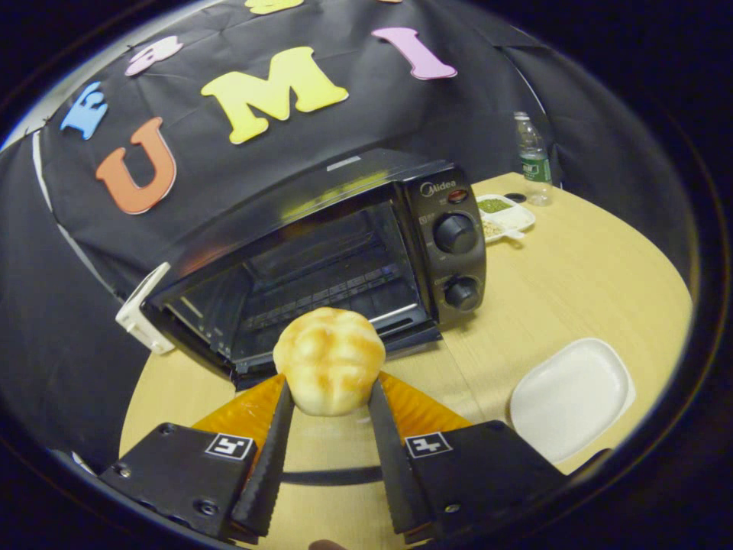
The actual distance between pixel [520, 173] and the bun near [329, 360] is close to 86.3 centimetres.
The straight-line distance between pixel [463, 348] and pixel [511, 325] is 6.9 centimetres.
The camera is separated from the bun near [329, 360] by 12.6 centimetres.
The z-distance from the camera to pixel [463, 348] is 25.1 centimetres.
From where the picture was taken, pixel [333, 137] is about 52.6 centimetres away.
The difference in camera distance, pixel [478, 170] minus pixel [275, 140], is 11.6 centimetres.
